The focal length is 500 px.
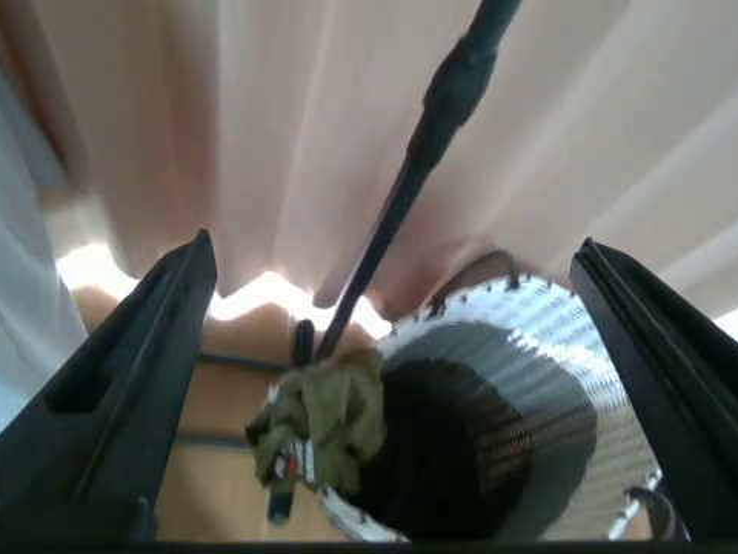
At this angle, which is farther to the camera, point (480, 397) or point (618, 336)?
point (480, 397)

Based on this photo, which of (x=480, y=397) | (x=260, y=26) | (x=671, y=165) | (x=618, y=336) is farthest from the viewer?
(x=480, y=397)

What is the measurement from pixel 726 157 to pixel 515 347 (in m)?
0.391

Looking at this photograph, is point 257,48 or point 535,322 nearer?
point 257,48

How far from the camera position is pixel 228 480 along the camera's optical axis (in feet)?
2.798

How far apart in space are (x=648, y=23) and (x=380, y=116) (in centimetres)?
27.0

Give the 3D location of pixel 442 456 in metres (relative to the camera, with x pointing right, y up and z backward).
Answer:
(0.140, -0.344, -0.952)

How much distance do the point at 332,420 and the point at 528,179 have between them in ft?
1.338

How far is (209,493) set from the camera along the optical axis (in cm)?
83.8

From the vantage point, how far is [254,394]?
3.007 feet

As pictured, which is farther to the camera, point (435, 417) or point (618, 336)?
point (435, 417)

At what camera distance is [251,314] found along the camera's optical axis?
977 millimetres

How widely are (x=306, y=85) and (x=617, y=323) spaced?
426 millimetres

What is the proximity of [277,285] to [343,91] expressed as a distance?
0.478 m

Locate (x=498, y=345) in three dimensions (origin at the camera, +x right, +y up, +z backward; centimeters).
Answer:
(21.7, -11.5, -83.3)

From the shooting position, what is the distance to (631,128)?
1.959 ft

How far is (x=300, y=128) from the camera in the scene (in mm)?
562

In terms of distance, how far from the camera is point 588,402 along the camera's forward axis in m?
0.764

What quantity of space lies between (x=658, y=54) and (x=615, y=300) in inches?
17.80

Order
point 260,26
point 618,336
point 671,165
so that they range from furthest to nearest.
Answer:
1. point 671,165
2. point 260,26
3. point 618,336

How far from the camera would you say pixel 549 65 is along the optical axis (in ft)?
1.647

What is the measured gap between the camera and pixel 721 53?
0.503 metres

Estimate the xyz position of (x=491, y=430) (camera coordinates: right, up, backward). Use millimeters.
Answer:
(232, -291, -944)
